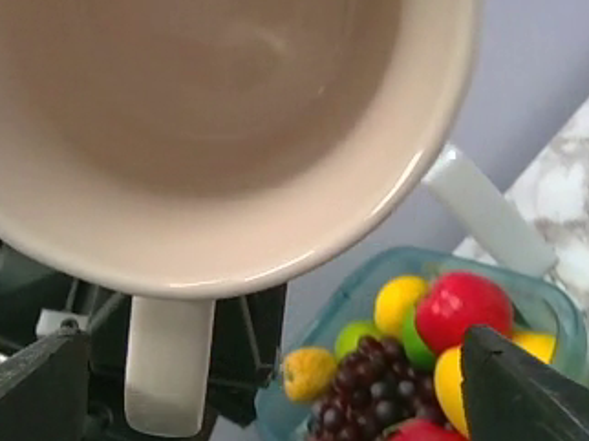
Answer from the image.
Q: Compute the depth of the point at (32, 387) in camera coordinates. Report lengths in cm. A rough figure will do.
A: Its depth is about 12 cm.
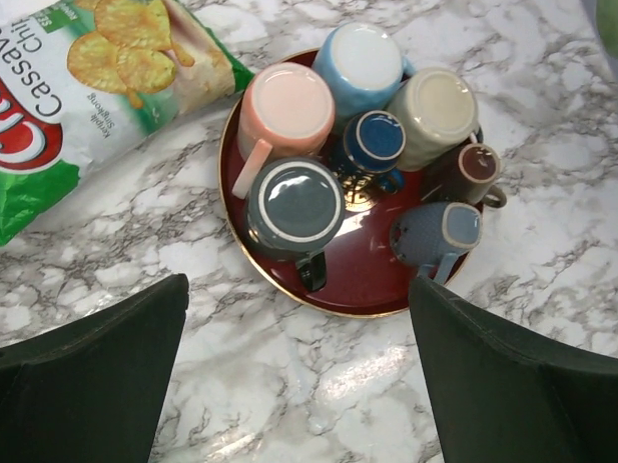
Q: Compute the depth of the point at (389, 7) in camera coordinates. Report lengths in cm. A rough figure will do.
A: Its depth is about 50 cm.
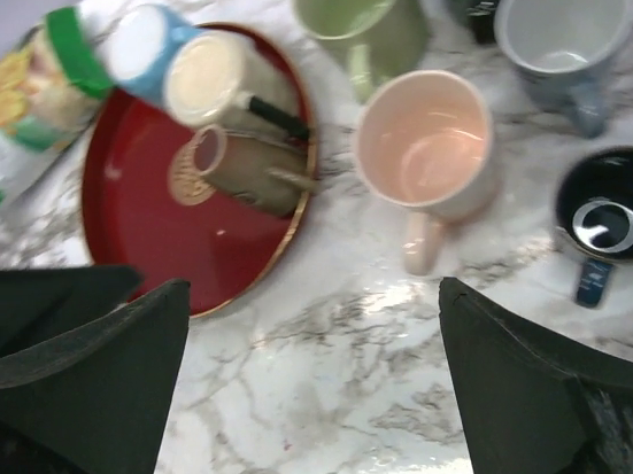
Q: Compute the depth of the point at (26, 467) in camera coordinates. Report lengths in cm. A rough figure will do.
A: Its depth is about 7 cm.
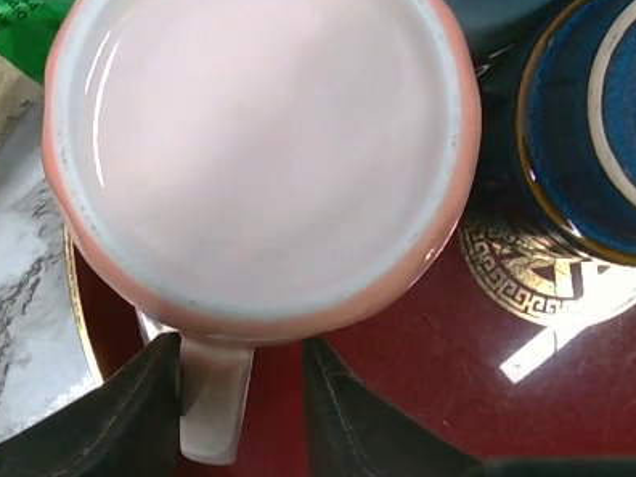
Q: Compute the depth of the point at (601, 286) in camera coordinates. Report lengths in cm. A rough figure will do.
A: Its depth is about 20 cm.
